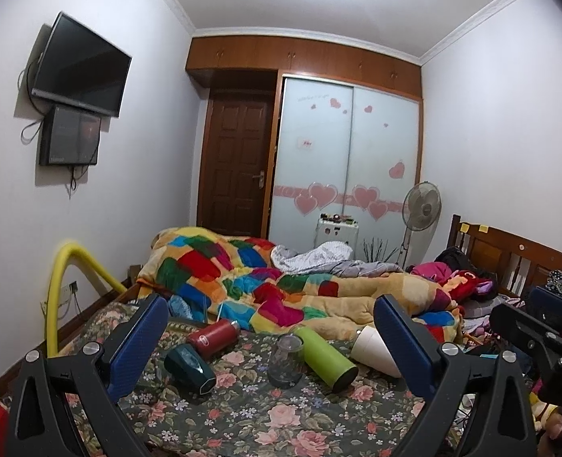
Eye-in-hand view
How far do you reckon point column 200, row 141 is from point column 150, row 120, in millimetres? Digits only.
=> 1168
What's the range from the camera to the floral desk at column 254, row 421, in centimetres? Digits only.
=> 32.5
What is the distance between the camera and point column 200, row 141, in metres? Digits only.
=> 2.894
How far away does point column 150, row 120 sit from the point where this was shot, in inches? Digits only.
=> 68.6
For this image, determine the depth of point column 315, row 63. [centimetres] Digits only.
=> 209.6
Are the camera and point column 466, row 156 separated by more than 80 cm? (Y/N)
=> Y
